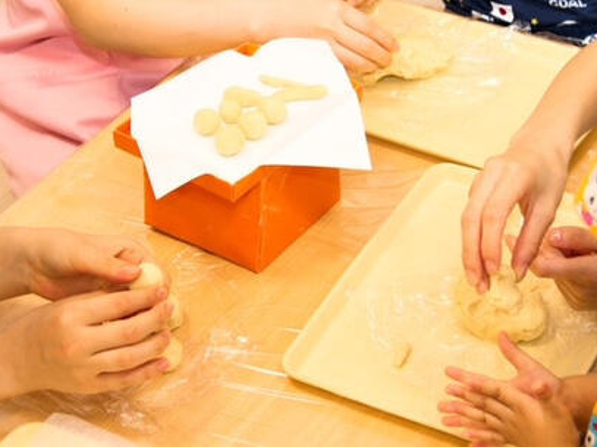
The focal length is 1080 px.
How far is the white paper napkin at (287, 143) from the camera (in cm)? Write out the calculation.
Opposite edges: (130, 130), (358, 98)
Real size ~ 23.1 cm
Size in pixels = sqrt((358 - 130)**2 + (130 - 98)**2) = 230 px
Distance = focal length * real size / size in pixels = 1080 * 23.1 / 230 = 108.5 cm
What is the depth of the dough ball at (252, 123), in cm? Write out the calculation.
Opposite edges: (245, 110), (262, 138)
Real size ~ 3.2 cm
Size in pixels = sqrt((262 - 245)**2 + (138 - 110)**2) = 33 px
Distance = focal length * real size / size in pixels = 1080 * 3.2 / 33 = 104.7 cm
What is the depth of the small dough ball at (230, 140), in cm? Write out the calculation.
Opposite edges: (214, 140), (246, 140)
Real size ~ 3.0 cm
Size in pixels = 246 - 214 = 32 px
Distance = focal length * real size / size in pixels = 1080 * 3.0 / 32 = 101.2 cm
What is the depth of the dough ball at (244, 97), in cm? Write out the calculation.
Opposite edges: (225, 92), (261, 101)
Real size ~ 3.7 cm
Size in pixels = sqrt((261 - 225)**2 + (101 - 92)**2) = 37 px
Distance = focal length * real size / size in pixels = 1080 * 3.7 / 37 = 108.0 cm
